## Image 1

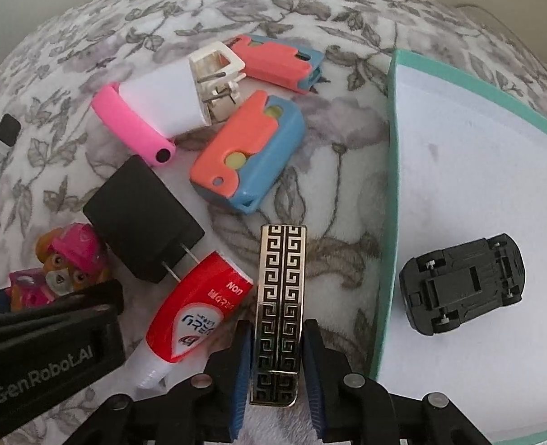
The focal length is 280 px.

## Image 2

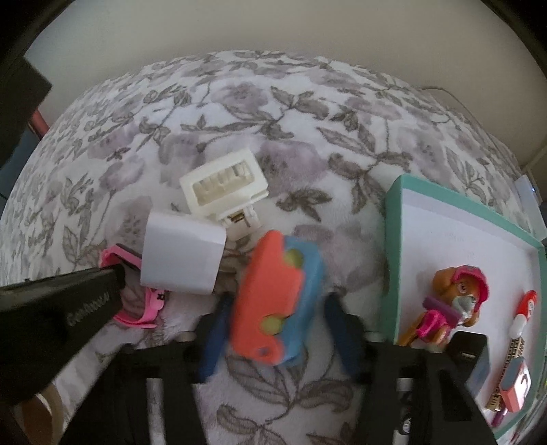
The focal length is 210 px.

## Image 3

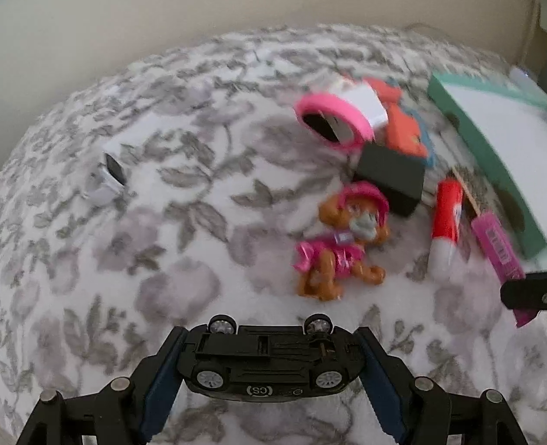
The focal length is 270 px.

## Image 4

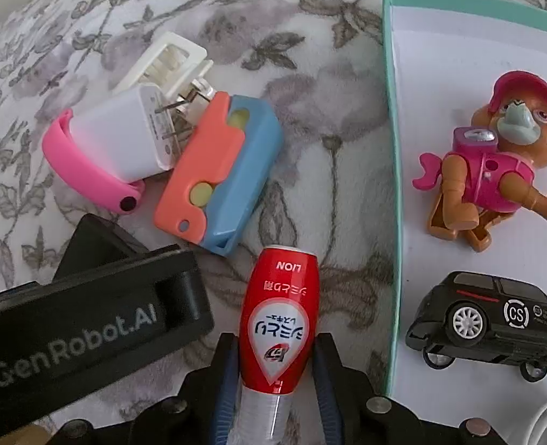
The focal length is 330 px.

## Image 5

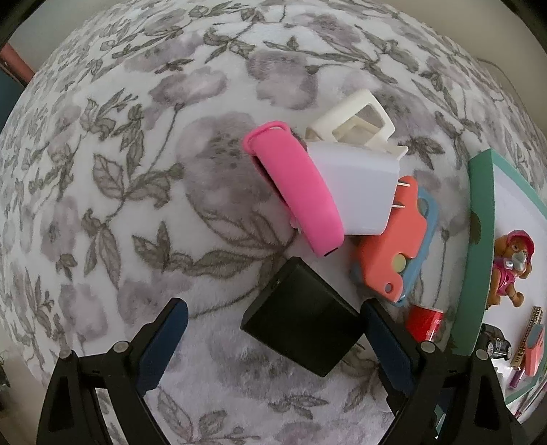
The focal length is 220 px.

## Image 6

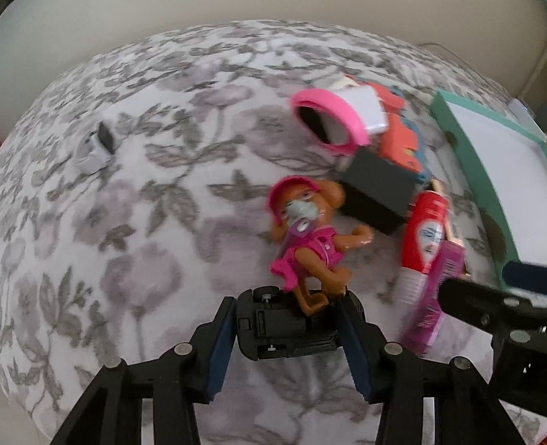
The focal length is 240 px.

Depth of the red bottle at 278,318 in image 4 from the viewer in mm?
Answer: About 107 millimeters from the camera.
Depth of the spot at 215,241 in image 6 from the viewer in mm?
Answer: 156 millimeters.
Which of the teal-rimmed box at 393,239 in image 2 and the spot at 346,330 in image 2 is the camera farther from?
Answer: The teal-rimmed box at 393,239 in image 2 is further.
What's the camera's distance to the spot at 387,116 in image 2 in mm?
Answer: Looks like 186 millimeters.
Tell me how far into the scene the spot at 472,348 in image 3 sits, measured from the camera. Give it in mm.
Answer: I'd estimate 124 millimeters.
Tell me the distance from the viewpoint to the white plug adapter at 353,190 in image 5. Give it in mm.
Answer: I'd estimate 85 millimeters.
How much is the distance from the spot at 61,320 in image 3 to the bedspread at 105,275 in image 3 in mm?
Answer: 65 millimeters
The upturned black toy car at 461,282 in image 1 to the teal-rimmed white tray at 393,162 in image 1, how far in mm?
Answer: Straight line: 64 millimeters.
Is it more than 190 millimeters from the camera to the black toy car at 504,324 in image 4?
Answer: no
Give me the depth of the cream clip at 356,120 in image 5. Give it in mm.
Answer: Roughly 119 millimeters from the viewpoint.
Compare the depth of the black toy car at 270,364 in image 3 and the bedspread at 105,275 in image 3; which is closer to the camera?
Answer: Going with the black toy car.
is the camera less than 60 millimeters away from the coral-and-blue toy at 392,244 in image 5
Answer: no
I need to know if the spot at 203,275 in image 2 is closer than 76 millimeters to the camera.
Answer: no
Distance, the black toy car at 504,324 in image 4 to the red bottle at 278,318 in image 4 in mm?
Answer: That's roughly 74 millimeters.
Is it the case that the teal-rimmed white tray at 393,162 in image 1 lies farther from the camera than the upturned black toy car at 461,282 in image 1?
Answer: yes
